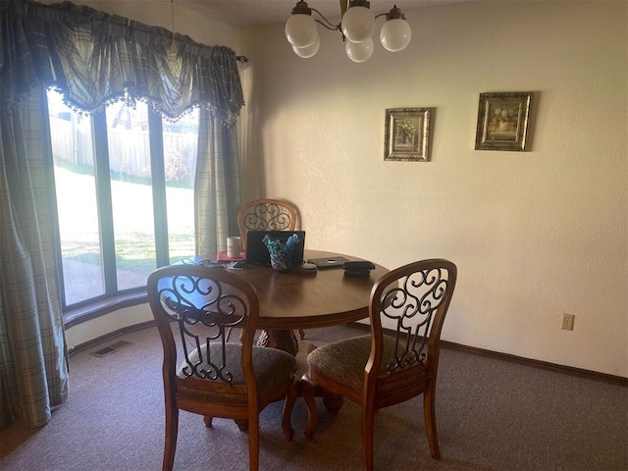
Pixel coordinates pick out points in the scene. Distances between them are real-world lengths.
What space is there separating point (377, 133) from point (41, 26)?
206cm

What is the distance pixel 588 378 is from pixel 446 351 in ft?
2.76

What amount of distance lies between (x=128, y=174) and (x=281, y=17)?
5.20 ft

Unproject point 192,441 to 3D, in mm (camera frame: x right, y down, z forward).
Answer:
(-567, 962, 2051)

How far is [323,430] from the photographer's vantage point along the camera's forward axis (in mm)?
2139

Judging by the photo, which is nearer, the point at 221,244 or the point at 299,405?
the point at 299,405

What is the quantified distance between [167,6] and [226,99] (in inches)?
27.5

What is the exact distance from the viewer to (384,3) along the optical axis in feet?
9.18

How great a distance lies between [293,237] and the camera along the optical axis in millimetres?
2270

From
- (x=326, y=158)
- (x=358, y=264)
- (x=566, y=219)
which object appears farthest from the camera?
(x=326, y=158)

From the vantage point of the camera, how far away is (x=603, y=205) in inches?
99.8

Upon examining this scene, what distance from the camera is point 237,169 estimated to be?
11.5 feet

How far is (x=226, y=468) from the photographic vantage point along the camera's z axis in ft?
6.15

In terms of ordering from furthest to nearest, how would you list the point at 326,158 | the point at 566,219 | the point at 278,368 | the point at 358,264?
1. the point at 326,158
2. the point at 566,219
3. the point at 358,264
4. the point at 278,368

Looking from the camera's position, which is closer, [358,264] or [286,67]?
[358,264]

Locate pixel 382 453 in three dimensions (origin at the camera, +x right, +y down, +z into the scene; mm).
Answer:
(308, 987, 1980)

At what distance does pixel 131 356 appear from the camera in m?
2.83

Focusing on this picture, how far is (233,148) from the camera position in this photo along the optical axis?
3449 mm

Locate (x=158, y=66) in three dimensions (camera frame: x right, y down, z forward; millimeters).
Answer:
(-1007, -1096, 2836)

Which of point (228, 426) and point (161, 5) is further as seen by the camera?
point (161, 5)

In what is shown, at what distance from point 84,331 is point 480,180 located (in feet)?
9.04

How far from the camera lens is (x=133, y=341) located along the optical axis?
3035 mm

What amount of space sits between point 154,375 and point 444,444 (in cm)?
167
